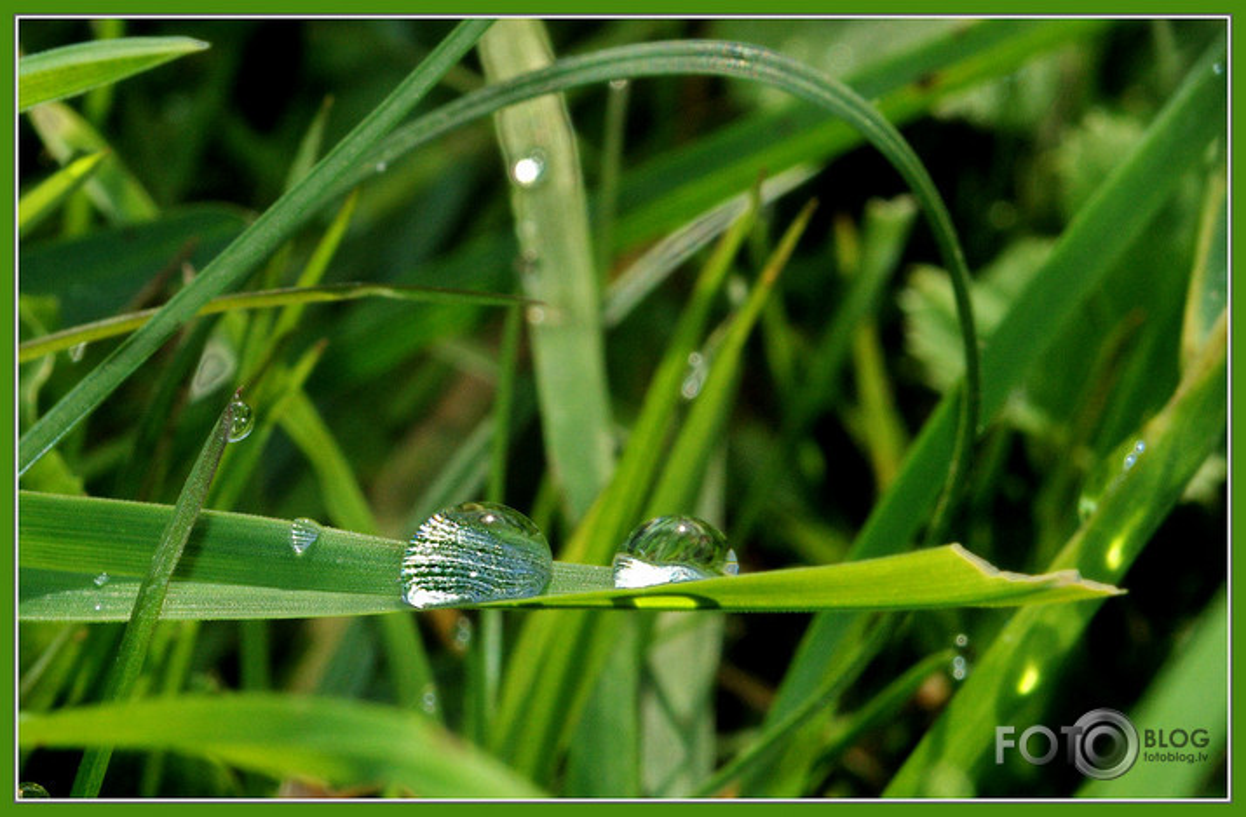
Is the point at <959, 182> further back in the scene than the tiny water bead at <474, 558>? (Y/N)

Y.

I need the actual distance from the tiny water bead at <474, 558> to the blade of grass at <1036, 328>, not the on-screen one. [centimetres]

2.7cm.

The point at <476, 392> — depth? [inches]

3.3in.

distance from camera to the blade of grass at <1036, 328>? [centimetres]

6.0cm.

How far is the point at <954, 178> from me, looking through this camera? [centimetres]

8.6cm.

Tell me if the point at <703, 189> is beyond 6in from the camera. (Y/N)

N.

